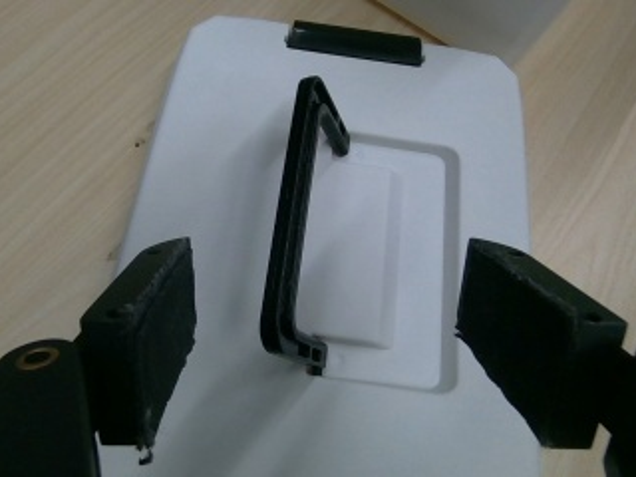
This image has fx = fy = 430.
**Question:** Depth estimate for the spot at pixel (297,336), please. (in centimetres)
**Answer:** About 14.5 cm from the camera.

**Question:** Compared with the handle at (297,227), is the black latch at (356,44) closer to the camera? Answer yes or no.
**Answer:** No.

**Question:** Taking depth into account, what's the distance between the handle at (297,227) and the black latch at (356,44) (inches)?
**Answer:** About 4.8 in, straight-line.

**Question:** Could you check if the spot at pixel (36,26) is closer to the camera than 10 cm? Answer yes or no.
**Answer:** No.

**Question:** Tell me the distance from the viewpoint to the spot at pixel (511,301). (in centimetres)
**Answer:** Looks like 8.7 cm.

